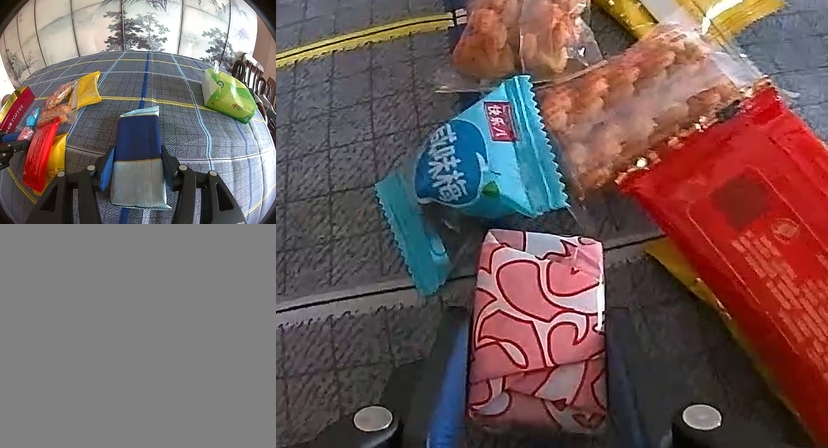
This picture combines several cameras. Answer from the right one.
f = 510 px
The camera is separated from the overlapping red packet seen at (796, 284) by 115 mm.
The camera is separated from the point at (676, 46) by 160 mm.
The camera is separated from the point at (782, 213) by 125 mm.
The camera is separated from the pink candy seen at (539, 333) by 110 mm.
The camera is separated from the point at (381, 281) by 139 mm.
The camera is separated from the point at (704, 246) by 125 mm.
